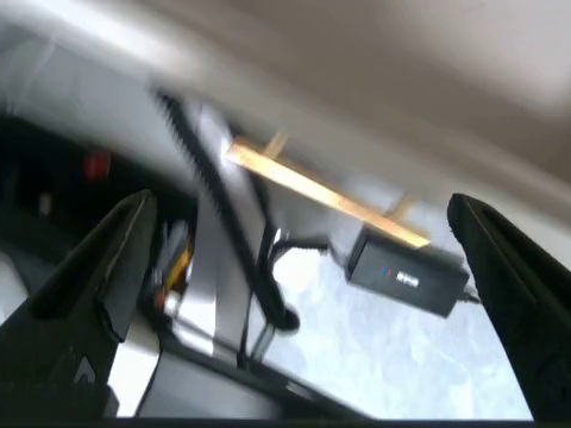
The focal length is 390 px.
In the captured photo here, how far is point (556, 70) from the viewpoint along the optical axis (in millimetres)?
318

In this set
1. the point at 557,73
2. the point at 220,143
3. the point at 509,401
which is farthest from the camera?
the point at 509,401

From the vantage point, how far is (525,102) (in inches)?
12.87

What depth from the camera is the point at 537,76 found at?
1.054 ft

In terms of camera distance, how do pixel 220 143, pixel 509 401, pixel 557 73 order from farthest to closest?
pixel 509 401, pixel 220 143, pixel 557 73

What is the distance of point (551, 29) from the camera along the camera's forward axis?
12.23 inches

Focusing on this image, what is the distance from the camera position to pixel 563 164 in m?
0.306

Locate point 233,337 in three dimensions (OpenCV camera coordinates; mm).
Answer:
(-70, 166, 522)

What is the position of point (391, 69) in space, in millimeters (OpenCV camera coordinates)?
(90, -123, 331)

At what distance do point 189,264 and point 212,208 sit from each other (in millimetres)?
81

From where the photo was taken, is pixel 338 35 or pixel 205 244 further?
pixel 205 244

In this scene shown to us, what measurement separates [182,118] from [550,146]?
36.7 centimetres

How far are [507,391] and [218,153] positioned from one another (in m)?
0.768

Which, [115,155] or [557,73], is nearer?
[557,73]

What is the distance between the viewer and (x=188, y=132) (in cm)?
45.3

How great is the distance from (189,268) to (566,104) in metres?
0.427

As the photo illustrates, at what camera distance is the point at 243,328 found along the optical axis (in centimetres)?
52.3

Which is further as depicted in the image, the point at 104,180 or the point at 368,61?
the point at 104,180

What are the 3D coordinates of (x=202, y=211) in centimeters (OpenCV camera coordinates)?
(-10.2, -0.4, 47.7)

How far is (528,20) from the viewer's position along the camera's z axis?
31.2 cm

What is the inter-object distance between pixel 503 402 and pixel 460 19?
0.798 meters

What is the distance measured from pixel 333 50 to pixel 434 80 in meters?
0.089

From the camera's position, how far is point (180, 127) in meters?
0.452
